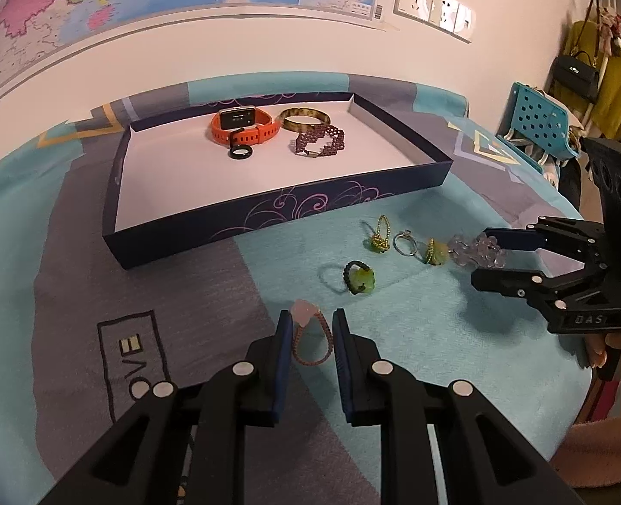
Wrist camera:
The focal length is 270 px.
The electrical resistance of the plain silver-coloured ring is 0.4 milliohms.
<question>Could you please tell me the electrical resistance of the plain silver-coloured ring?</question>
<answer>The ring's electrical resistance is 0.4 milliohms.</answer>
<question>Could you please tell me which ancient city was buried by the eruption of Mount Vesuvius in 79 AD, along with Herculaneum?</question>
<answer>The ancient Roman city of Pompeii was buried by that eruption.</answer>
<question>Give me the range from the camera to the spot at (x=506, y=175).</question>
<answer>0.30 meters.</answer>
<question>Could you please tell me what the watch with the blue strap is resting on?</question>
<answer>The watch's strap is actually orange-red.</answer>
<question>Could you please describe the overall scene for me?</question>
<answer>A black gripper is reaching over a fabric-covered surface where several rings and small pieces of jewellery are laid out. A shallow box holding a watch and bracelets sits behind them, and another black gripper is visible on the right. Part of a map, some wall sockets and a few hanging items can be seen in the background.</answer>
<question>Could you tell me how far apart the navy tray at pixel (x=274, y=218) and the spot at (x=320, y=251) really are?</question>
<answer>0.04 meters.</answer>
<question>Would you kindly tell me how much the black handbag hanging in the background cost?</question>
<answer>Sorry, the photo can't show its price.</answer>
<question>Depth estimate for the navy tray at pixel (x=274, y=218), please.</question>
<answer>0.18 meters.</answer>
